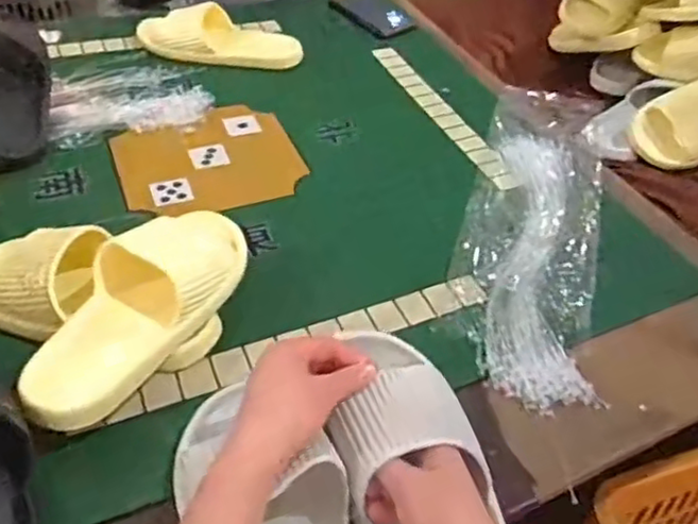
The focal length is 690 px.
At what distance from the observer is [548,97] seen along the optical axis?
3.268ft

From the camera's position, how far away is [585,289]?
701 mm

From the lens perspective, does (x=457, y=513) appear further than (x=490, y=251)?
No

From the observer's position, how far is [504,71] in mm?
1164

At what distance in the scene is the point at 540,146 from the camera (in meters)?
0.903

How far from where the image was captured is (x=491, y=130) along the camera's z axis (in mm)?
945

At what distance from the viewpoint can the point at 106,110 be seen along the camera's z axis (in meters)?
0.937

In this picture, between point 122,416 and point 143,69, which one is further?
point 143,69

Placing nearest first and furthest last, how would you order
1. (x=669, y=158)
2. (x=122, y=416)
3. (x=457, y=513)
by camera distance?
(x=457, y=513) → (x=122, y=416) → (x=669, y=158)

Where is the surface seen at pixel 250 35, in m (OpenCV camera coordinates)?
(-0.155, -0.361, 1.091)

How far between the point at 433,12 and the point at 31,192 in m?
1.097

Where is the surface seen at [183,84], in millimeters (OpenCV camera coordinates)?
(-230, -251, 981)

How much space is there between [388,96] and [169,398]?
1.874 feet

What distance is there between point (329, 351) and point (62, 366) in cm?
22.1

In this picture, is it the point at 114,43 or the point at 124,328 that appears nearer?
the point at 124,328

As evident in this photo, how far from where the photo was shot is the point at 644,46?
3.317 feet

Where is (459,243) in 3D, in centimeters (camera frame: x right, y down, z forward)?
(12.7, -2.2, 78.3)

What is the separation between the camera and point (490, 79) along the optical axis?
3.471 feet

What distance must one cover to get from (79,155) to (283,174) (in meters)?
0.250

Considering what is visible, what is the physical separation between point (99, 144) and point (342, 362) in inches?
20.52

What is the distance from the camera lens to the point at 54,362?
595mm

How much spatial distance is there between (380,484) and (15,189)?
577 mm

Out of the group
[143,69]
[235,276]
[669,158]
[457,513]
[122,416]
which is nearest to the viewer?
[457,513]
